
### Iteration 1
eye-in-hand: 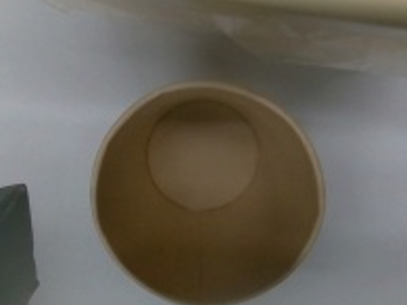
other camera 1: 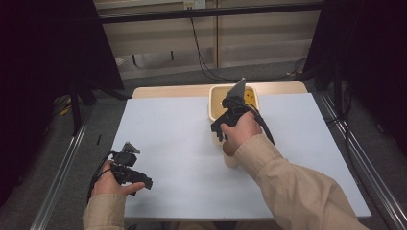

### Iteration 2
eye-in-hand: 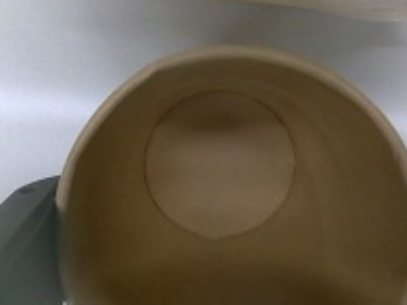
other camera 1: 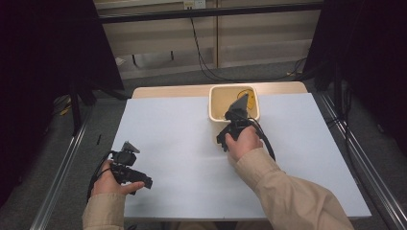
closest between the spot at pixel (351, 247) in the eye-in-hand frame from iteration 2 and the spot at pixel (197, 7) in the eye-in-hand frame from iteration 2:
The spot at pixel (351, 247) in the eye-in-hand frame from iteration 2.
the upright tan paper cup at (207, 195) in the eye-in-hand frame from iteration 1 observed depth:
0.220 m.
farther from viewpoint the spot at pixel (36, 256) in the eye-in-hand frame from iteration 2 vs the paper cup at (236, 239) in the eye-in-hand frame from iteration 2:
The paper cup at (236, 239) in the eye-in-hand frame from iteration 2.
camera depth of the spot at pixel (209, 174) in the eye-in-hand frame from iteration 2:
0.161 m.
